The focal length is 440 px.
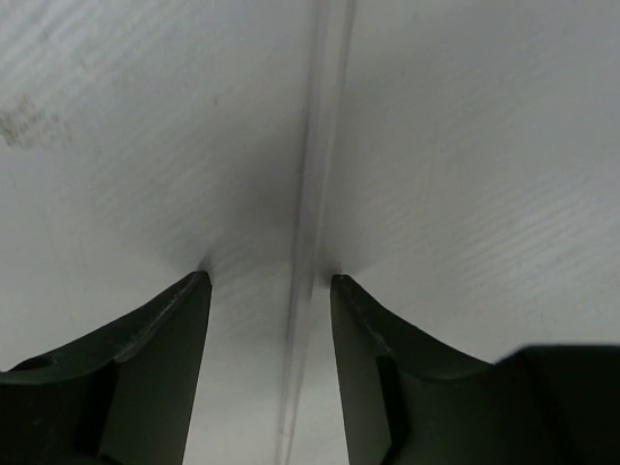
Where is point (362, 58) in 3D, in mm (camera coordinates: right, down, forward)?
(14, -46, 118)

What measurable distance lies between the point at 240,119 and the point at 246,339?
81 mm

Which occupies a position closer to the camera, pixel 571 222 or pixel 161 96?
pixel 161 96

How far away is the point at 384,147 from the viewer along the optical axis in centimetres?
13.1

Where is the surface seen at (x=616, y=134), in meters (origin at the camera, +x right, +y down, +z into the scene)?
(0.091, -0.029, 0.136)

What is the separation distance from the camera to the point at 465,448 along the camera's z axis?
0.159 ft

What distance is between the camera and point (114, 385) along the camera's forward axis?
68mm

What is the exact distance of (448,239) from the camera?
0.148m

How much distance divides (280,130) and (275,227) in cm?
3.1

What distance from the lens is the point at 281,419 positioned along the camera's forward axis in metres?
0.184

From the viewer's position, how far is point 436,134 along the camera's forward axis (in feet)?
0.428

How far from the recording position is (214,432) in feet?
0.605

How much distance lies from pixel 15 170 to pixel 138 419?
0.286 feet

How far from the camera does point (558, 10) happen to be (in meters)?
0.117

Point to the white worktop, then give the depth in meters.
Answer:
(97, 89), 0.115 meters

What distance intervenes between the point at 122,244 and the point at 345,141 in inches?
3.02

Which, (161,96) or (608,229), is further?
(608,229)

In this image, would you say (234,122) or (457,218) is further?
(457,218)
